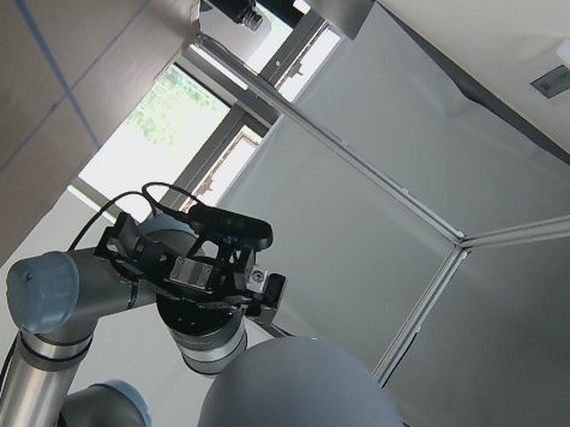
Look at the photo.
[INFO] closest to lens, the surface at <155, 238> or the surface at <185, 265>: the surface at <185, 265>
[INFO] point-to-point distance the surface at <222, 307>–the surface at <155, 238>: 144 millimetres
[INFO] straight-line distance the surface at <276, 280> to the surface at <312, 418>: 391 millimetres
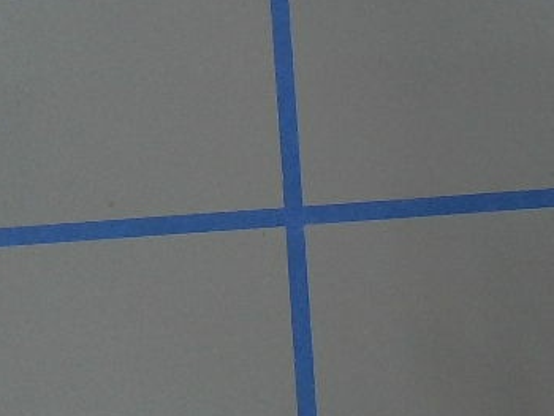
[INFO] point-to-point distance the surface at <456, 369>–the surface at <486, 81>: 157 millimetres
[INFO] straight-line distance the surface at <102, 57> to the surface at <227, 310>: 156 millimetres
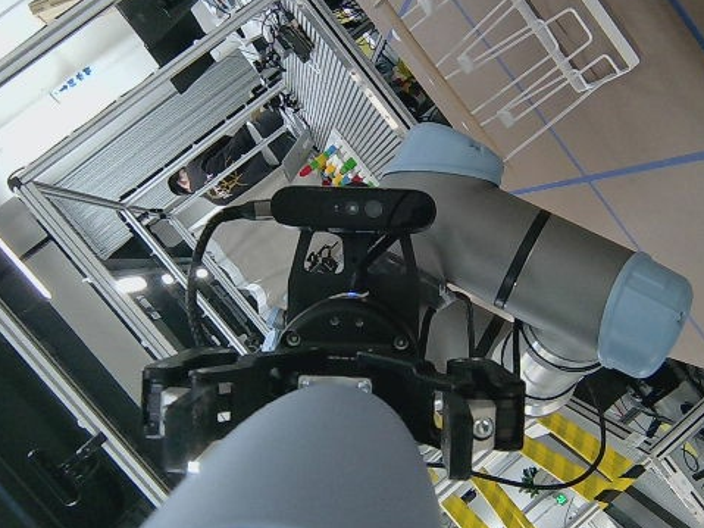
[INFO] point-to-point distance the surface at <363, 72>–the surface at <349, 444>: 1920 millimetres
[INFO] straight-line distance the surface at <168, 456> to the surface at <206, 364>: 45 millimetres
